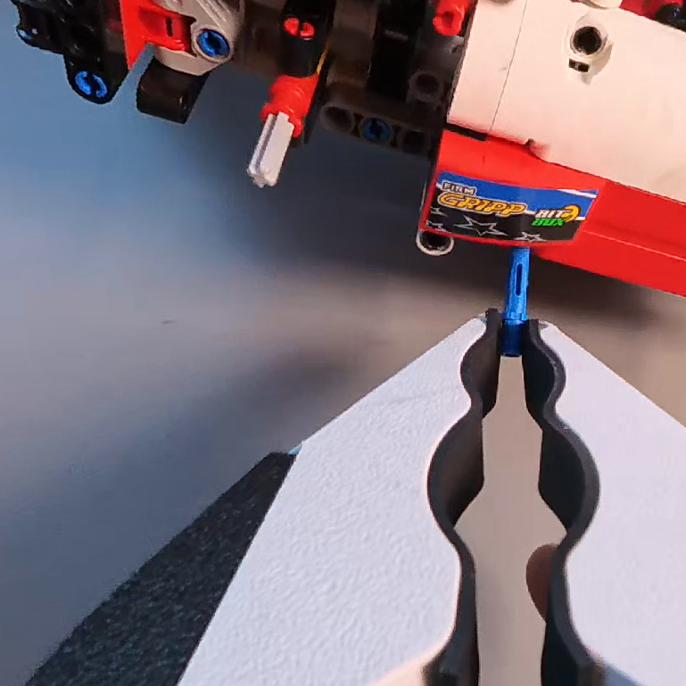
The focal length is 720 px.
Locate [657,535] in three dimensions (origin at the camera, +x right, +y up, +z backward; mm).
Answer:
(36, -22, -76)

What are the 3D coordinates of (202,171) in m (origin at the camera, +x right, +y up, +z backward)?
(-0.034, 0.046, -0.217)

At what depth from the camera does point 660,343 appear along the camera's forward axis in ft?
0.593

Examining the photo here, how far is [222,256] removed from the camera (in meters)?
0.205

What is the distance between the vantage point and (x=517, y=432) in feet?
0.579

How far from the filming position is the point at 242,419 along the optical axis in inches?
7.34

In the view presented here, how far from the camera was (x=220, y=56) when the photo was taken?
0.489 ft

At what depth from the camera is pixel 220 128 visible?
222 millimetres

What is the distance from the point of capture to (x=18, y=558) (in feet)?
0.589

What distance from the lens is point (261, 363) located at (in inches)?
7.55

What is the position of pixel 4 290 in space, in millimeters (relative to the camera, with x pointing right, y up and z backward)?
(-79, 12, -207)

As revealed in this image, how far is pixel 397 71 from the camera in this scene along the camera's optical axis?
0.142 metres
